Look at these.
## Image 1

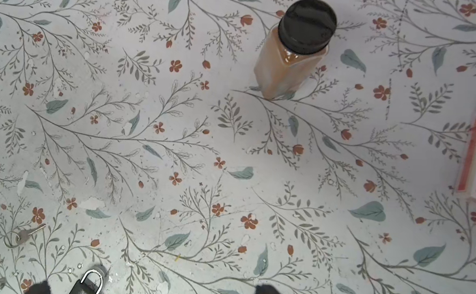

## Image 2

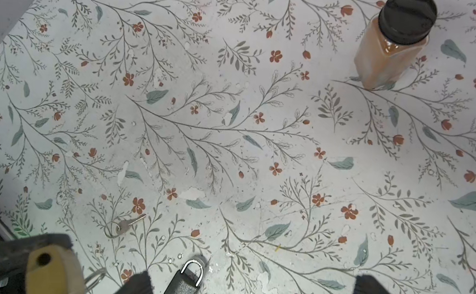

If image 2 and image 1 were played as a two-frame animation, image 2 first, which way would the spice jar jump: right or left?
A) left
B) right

A)

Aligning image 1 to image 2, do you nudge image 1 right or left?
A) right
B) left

A)

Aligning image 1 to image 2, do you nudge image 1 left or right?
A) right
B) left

A)

